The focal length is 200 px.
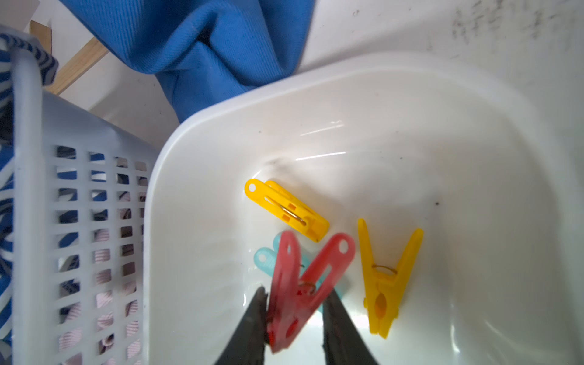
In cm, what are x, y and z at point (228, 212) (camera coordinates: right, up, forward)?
(-4.7, -2.2, 15.1)

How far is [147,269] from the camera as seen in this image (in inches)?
4.15

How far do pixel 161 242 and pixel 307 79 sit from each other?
0.352 feet

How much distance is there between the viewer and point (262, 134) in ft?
0.368

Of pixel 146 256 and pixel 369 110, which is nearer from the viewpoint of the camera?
pixel 369 110

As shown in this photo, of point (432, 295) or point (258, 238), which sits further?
point (258, 238)

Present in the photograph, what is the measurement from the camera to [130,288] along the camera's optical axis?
117 mm

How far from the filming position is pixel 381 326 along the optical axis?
0.108 meters

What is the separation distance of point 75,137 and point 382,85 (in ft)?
0.476

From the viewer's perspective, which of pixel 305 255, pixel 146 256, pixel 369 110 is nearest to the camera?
pixel 369 110

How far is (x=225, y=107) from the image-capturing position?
90 millimetres

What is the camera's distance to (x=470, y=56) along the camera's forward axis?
0.107 metres

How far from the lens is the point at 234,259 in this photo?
0.151 meters

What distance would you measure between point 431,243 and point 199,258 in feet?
0.437

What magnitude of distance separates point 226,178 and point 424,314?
13.6cm

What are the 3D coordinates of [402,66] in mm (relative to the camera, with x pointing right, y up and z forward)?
(33, 32, 62)

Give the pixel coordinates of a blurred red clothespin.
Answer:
[303, 285]

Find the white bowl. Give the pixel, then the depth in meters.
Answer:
[410, 104], 0.074 meters

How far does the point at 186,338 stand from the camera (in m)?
0.116
